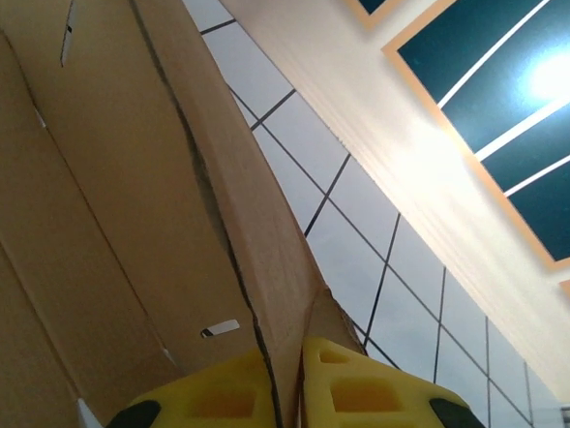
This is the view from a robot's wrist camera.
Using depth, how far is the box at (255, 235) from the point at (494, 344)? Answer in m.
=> 0.542 m
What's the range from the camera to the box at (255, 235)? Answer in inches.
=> 2.8 in
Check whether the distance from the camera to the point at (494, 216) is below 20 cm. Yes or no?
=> No
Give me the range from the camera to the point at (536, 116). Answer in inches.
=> 14.6 in
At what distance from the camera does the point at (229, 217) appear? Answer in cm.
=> 6.8 cm
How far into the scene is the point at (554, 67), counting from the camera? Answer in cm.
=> 34.5 cm
